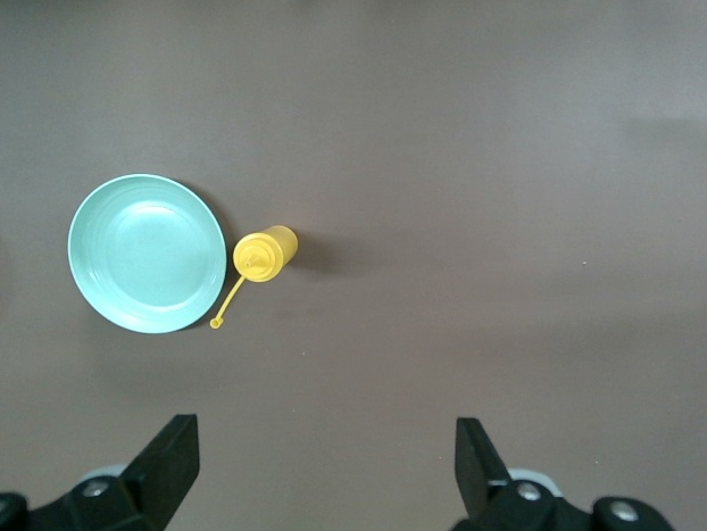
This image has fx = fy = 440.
Query: How far from the camera would you say the point at <690, 51> is?
Result: 51 centimeters
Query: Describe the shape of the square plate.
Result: The plate is round, not square.
Query: From this vantage point, how far off is the mint-green plate at pixel <147, 254>?
Result: 56 centimeters
Query: Range to the point at <82, 61>?
Result: 53 centimeters
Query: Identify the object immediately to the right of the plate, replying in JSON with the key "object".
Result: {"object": "yellow squeeze bottle"}
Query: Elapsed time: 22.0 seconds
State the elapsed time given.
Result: The elapsed time is 22.0 seconds.
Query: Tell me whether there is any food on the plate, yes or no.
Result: No, it's empty.
